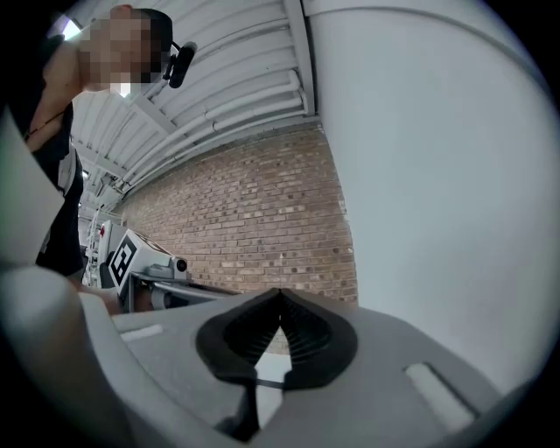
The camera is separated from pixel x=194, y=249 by 116.9 cm.
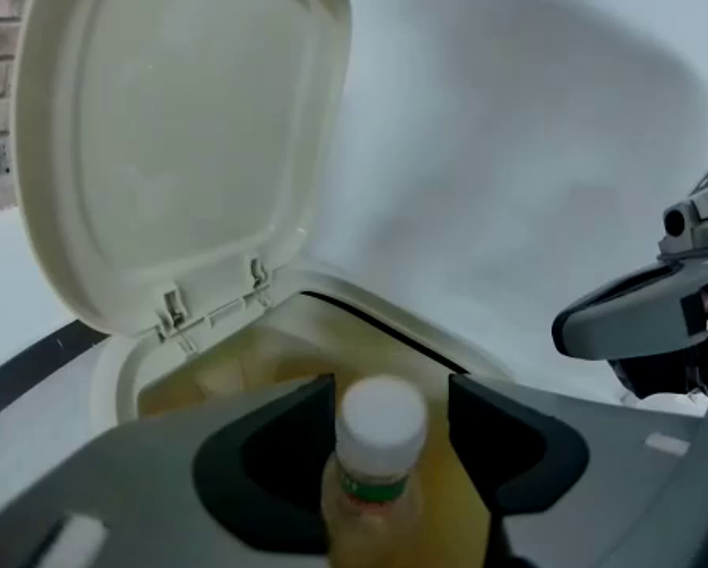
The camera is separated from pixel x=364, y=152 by 25.0 cm.
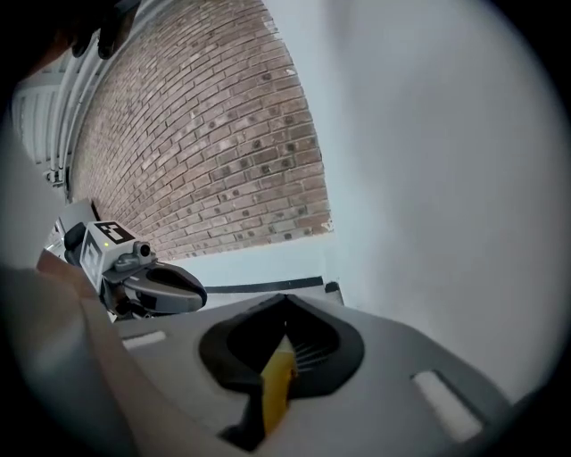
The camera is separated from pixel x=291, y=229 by 71.8 cm.
